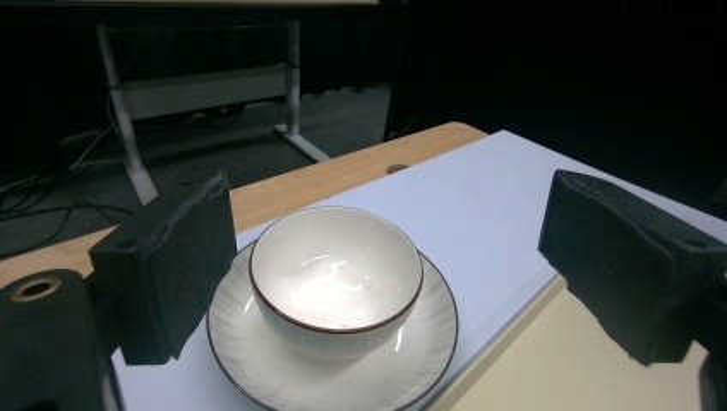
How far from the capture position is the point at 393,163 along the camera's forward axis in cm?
56.3

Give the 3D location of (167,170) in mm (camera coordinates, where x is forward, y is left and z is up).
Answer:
(1651, 875, 158)

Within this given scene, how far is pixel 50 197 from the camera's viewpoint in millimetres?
1424

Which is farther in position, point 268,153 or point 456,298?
point 268,153

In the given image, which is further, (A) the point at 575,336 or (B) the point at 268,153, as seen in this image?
(B) the point at 268,153

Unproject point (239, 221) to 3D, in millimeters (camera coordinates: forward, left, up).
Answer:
(413, 138, -18)

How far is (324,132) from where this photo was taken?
6.904 feet

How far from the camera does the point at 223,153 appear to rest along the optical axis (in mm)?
1831

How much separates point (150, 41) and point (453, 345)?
1801 millimetres

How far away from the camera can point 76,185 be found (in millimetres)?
1500

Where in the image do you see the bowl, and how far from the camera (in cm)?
(336, 278), 28.9 cm

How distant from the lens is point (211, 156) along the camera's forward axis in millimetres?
1787

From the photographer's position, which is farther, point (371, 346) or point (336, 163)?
point (336, 163)

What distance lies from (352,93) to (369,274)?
2.580 metres

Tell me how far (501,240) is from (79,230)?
1452 millimetres

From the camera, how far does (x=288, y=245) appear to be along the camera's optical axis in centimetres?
28.0

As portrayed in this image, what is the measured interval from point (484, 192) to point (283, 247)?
1.012 feet

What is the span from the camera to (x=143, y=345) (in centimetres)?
6.4
